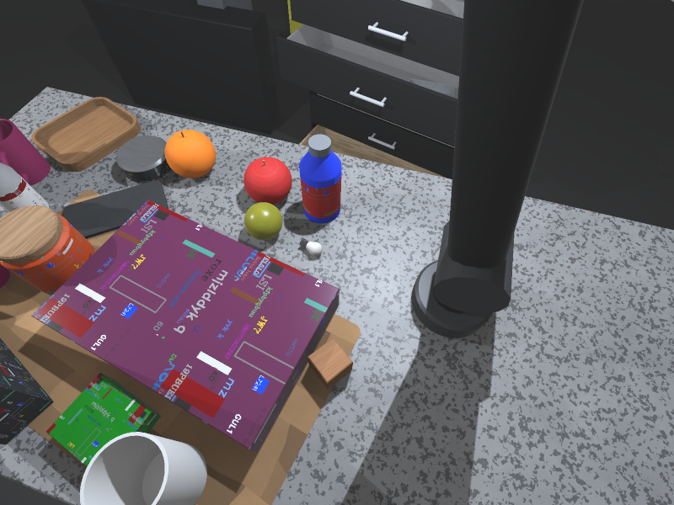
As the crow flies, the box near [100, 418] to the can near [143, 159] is 16 inches.
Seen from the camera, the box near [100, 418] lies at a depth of 16 inches.
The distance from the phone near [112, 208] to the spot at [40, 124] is 11 inches.
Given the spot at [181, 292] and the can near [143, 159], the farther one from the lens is the can near [143, 159].
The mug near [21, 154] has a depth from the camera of 23 inches.
